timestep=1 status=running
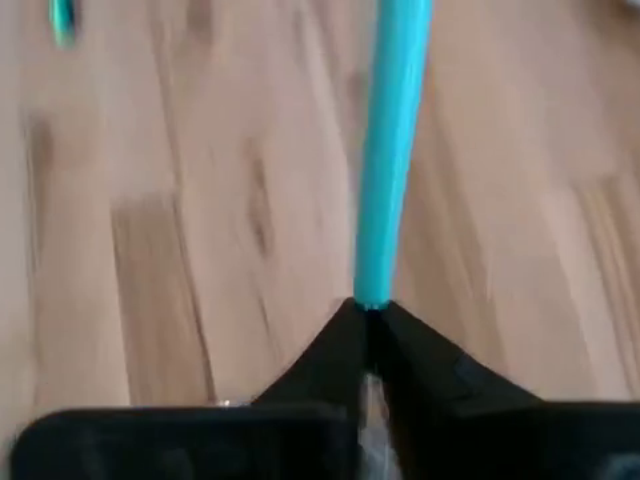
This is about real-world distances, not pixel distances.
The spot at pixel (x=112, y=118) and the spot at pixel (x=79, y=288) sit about 9.8cm from each other.
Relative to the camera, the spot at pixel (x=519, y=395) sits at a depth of 6.0cm.
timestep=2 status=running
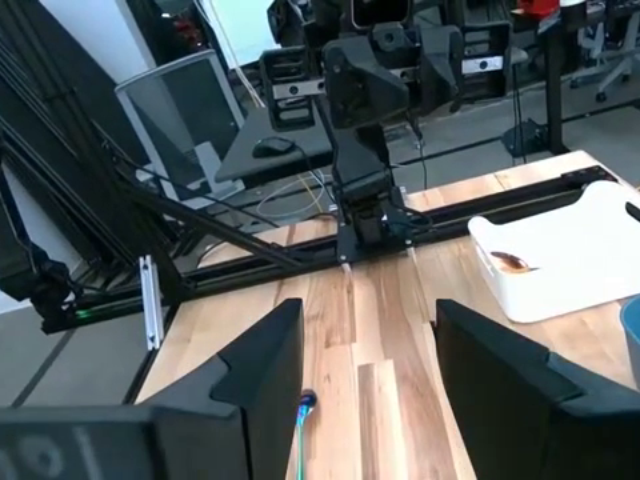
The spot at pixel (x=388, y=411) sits 46.2cm from the camera.
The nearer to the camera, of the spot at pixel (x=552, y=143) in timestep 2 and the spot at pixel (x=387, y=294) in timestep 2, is the spot at pixel (x=387, y=294) in timestep 2.
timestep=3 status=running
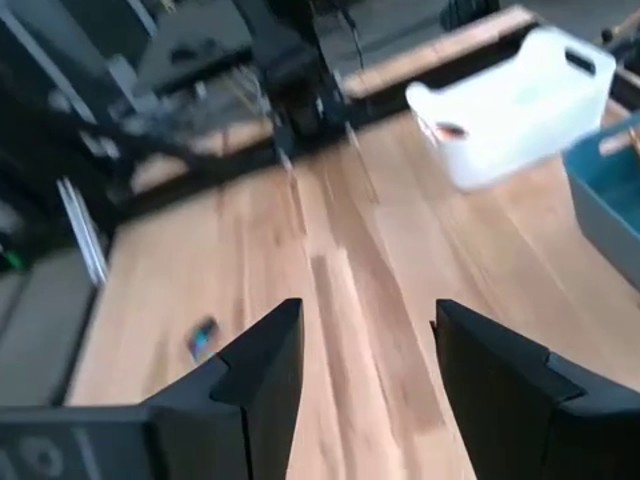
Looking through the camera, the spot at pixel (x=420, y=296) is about 42.8cm away.
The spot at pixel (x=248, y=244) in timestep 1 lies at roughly 22.4cm from the camera.
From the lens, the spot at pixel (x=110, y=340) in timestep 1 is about 22.4cm away.
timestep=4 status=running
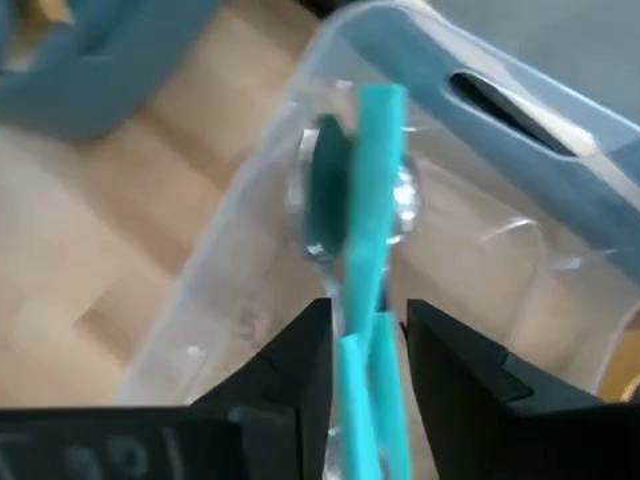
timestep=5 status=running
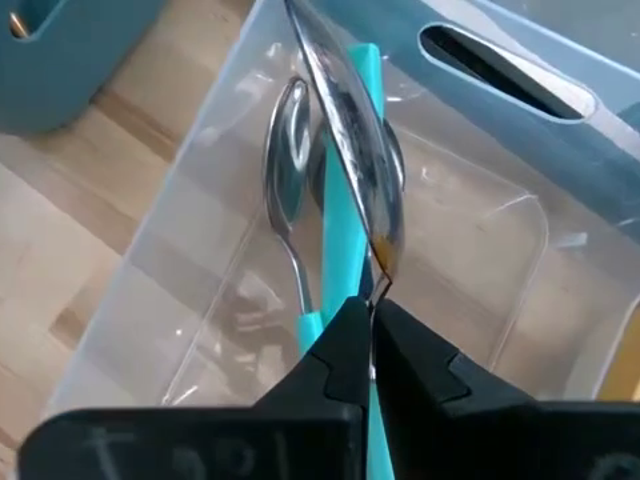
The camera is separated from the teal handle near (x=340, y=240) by 15.1cm.
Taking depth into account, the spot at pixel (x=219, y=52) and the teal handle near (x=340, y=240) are 10.7cm apart.
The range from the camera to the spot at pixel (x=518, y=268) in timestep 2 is 57.2cm.
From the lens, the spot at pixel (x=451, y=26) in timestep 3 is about 251.3cm away.
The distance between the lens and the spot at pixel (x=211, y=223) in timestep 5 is 18.9cm.
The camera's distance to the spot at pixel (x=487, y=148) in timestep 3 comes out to 45.1cm.
